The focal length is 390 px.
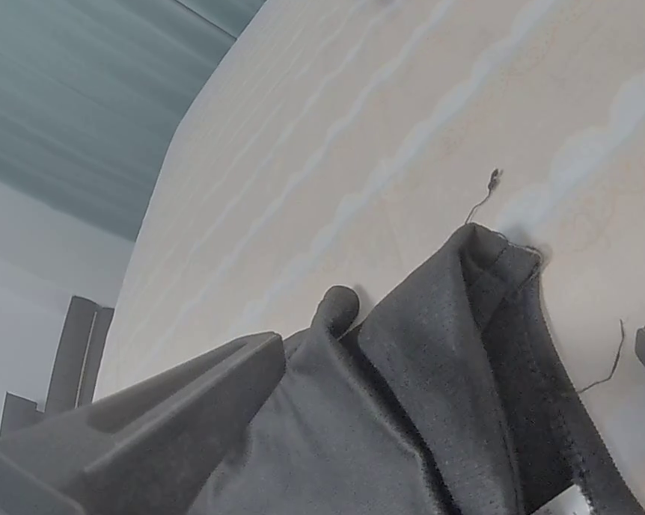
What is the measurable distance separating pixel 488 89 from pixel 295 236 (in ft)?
0.520

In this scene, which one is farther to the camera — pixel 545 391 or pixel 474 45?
pixel 474 45

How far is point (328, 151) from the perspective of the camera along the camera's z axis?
0.264 m

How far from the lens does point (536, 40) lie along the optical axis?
133 millimetres

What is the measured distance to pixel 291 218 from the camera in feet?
0.915

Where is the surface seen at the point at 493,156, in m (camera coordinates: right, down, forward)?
(0.067, -0.039, 0.140)

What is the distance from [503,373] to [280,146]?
0.961 ft

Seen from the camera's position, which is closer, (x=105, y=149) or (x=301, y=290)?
(x=301, y=290)

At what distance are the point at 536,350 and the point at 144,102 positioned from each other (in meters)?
1.992

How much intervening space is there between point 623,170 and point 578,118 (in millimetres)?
29

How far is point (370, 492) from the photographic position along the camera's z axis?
13.8 centimetres

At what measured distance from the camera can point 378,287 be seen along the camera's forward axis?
180mm

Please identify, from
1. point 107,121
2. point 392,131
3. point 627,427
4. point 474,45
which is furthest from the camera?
point 107,121

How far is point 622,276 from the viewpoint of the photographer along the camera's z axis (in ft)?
0.291

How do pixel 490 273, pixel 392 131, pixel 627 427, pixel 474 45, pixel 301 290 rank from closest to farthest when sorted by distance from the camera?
pixel 627 427, pixel 490 273, pixel 474 45, pixel 392 131, pixel 301 290

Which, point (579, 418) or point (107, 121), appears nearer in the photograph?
point (579, 418)

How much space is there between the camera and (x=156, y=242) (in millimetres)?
773

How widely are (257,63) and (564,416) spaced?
26.78 inches

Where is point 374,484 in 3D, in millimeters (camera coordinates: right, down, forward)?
(14, 82, 137)

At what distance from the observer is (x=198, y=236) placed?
1.605 feet

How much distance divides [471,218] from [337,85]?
0.661ft

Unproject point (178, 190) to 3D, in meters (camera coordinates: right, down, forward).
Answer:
(-0.284, -0.117, 0.769)

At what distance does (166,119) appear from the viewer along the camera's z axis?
181.4 centimetres
